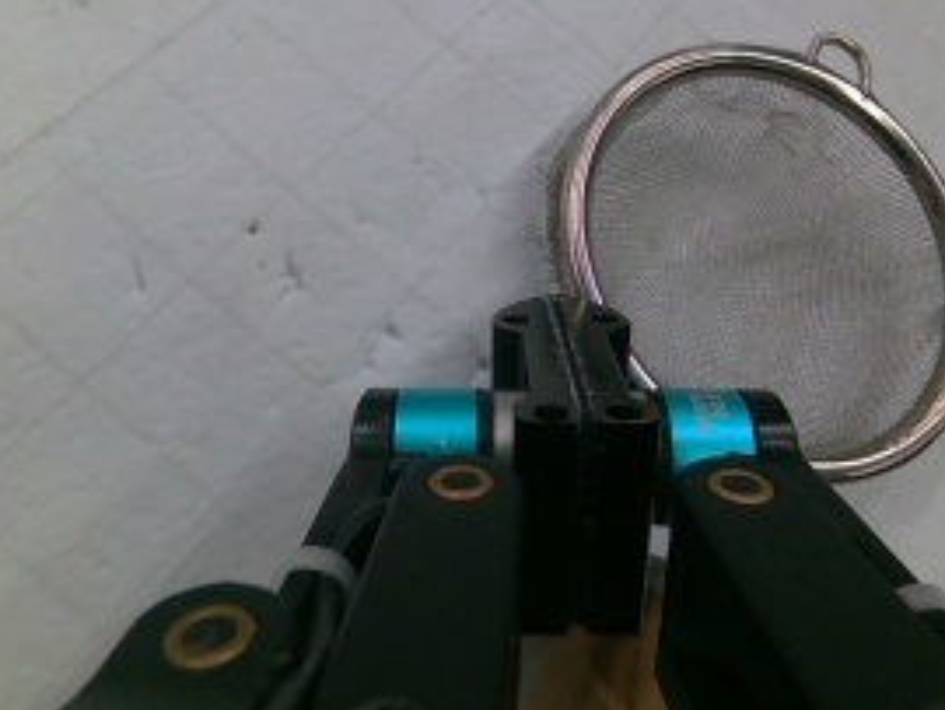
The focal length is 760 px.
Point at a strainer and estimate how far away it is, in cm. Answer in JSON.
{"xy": [761, 225], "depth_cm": 13.2}
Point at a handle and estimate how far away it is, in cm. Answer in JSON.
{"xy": [831, 40], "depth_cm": 15.1}
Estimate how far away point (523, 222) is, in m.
0.12
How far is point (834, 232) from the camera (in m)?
0.14
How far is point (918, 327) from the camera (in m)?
0.13
